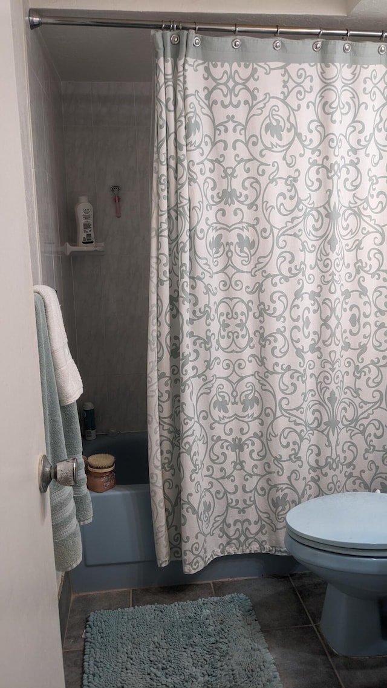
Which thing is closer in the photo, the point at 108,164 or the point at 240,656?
the point at 240,656

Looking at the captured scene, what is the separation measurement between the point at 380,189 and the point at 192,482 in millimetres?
1308

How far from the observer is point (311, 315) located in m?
2.07

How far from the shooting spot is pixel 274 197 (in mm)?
1991

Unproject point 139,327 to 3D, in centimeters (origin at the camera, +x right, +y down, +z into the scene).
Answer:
(-28, -9, 286)

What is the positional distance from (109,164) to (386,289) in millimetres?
1491

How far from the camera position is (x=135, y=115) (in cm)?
271

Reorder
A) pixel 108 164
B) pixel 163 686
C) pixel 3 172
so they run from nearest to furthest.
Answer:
pixel 3 172 → pixel 163 686 → pixel 108 164

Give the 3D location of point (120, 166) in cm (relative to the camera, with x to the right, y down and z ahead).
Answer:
(-37, -89, 273)

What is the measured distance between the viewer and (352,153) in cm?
202

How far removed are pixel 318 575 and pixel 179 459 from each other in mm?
642

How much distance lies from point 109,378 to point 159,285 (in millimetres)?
1043

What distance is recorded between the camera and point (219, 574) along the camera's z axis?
2.24 metres

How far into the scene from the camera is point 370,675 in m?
1.72

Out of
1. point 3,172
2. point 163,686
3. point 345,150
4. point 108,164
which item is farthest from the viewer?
point 108,164

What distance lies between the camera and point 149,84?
2723 mm

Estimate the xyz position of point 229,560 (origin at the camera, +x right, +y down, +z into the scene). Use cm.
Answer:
(15, 89, 224)

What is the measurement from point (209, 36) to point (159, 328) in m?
1.07

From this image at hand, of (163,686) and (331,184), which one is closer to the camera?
(163,686)

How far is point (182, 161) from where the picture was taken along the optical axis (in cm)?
189

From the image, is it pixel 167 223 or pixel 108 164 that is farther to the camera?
pixel 108 164

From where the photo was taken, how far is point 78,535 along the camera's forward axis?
1.52 metres

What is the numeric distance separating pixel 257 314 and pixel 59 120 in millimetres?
1381
